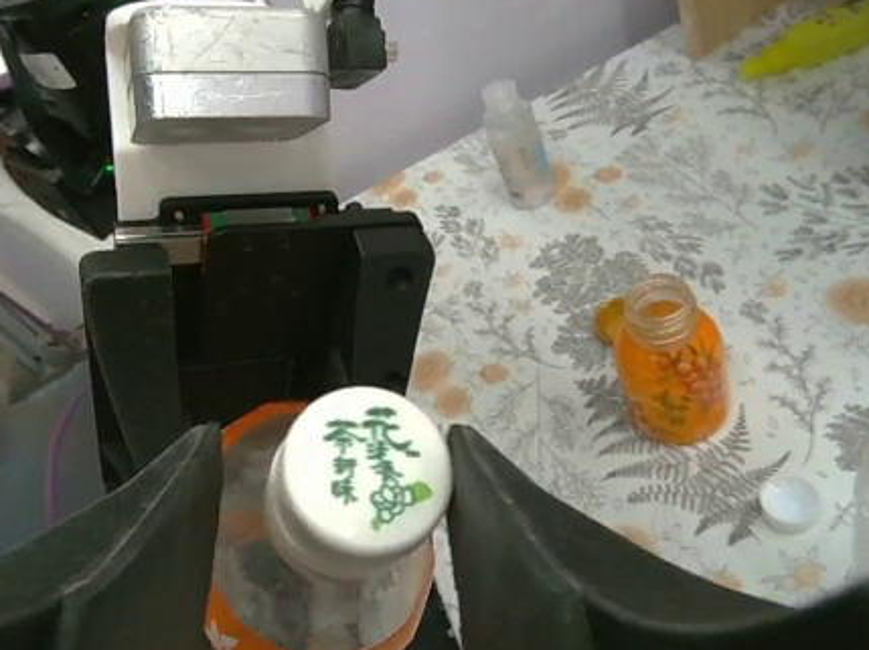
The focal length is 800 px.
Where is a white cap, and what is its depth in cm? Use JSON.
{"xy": [361, 474], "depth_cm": 13.1}
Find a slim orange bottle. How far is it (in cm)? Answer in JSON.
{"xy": [671, 361], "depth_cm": 45.6}
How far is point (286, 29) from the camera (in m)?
0.165
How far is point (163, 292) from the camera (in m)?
0.195
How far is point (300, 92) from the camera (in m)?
0.168
